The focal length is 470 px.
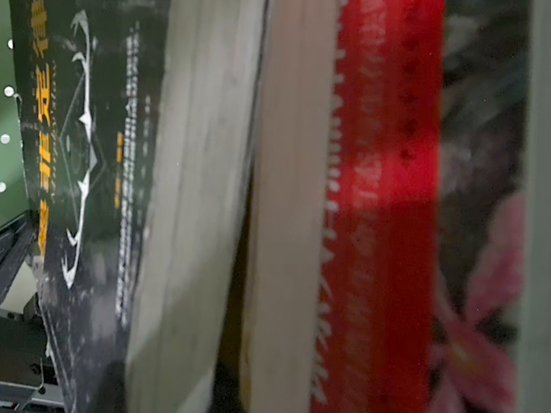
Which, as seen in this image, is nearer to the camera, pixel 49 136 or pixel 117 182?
pixel 117 182

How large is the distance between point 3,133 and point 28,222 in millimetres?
86

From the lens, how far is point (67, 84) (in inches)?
5.10

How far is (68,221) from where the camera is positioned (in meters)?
0.138

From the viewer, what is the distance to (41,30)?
0.161m

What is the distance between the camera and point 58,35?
0.140 m

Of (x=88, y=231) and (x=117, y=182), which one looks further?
(x=88, y=231)

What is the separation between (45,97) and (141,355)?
0.114 m

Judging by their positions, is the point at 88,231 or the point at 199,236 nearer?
the point at 199,236

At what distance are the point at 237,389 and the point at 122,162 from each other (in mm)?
46

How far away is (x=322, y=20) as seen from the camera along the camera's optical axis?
8.4cm

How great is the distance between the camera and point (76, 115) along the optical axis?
0.124 metres

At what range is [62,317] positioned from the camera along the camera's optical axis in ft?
0.467

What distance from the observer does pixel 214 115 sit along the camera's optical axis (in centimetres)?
7.2

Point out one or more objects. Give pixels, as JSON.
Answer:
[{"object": "red band", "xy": [394, 139]}]

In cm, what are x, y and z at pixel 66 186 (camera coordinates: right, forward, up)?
(-6.6, 14.0, 0.5)

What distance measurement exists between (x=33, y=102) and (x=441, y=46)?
170 mm

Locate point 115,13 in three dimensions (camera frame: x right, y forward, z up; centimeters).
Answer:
(-3.5, 9.5, 4.0)
